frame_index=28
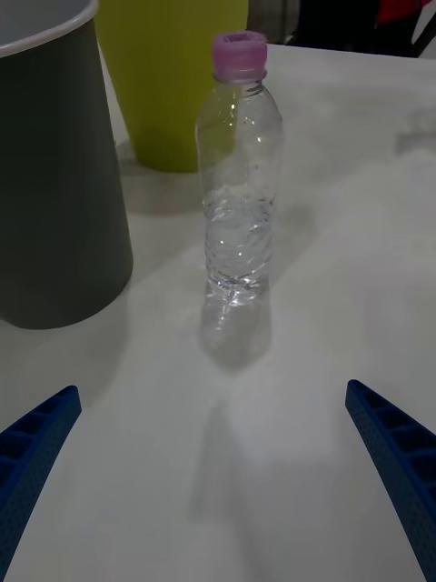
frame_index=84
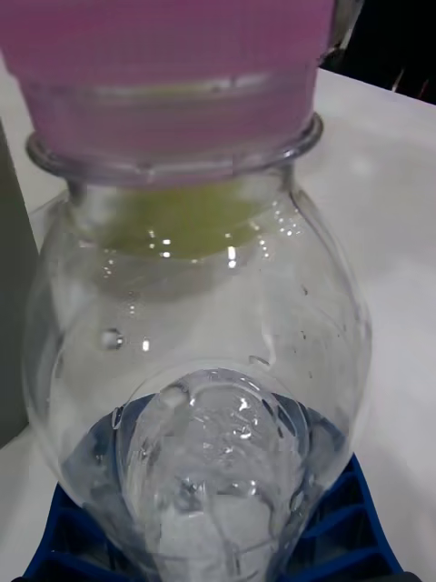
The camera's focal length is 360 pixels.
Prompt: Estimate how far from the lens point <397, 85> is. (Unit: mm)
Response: Roughly 947 millimetres from the viewpoint.

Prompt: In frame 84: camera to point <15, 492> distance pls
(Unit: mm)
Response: 221 millimetres or so.

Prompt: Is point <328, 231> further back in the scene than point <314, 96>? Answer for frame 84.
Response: no

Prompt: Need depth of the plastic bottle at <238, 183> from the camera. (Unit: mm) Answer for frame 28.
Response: The camera is 259 millimetres from the plastic bottle at <238, 183>.

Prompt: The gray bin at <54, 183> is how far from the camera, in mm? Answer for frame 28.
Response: I'd estimate 232 millimetres.

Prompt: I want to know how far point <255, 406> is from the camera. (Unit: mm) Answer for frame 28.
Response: I'd estimate 280 millimetres.

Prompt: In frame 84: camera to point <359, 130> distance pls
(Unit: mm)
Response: Close to 563 millimetres.

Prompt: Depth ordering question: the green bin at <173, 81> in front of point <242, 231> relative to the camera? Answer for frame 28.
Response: no

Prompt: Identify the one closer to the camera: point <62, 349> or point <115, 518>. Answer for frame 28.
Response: That's point <115, 518>.

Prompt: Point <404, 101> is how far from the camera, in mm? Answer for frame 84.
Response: Around 642 millimetres.

